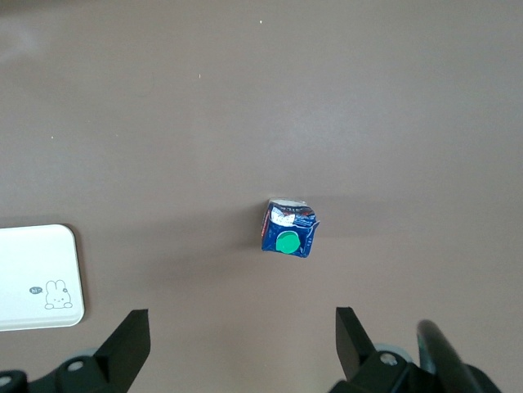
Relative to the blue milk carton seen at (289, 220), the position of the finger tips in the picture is lower.
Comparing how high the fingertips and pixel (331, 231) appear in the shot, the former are lower.
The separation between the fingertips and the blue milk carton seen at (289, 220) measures 28.4 cm.
